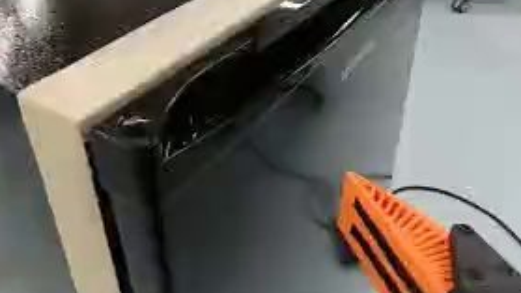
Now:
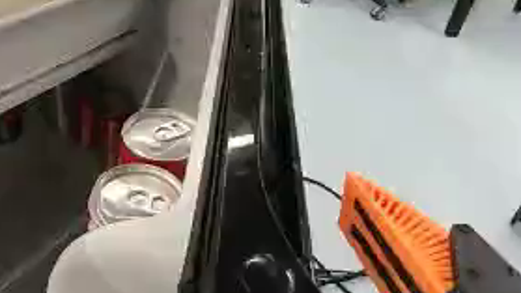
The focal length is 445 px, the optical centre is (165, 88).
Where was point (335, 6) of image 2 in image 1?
hidden
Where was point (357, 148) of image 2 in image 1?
[478, 150]
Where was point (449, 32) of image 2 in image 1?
out of view
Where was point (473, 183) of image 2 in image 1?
out of view
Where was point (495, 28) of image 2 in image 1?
out of view
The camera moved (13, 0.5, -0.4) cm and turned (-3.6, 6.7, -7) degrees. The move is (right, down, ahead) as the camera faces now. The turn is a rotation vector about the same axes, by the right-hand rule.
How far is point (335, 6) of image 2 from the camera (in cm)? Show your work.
Match in image 1: hidden, so can't triangulate
Estimated depth ≈ 249.5 cm
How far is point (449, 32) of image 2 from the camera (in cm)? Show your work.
Match in image 1: out of view, so can't triangulate
Estimated depth ≈ 225.4 cm
